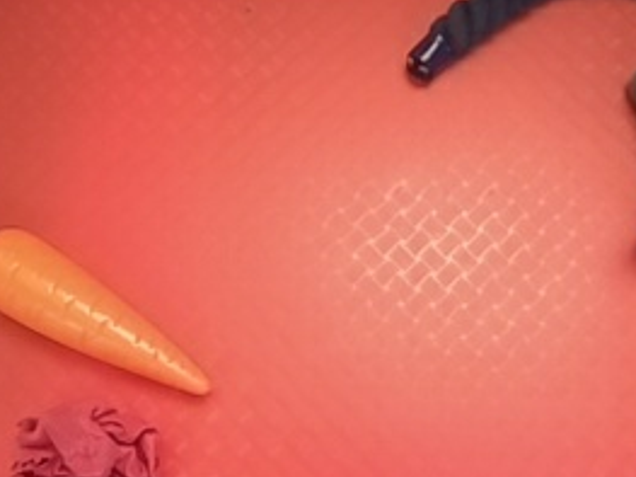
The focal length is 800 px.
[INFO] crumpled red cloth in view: yes
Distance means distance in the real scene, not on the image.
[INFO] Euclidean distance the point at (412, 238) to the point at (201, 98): 99 millimetres
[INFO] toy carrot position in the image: (56, 296)
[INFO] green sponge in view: no
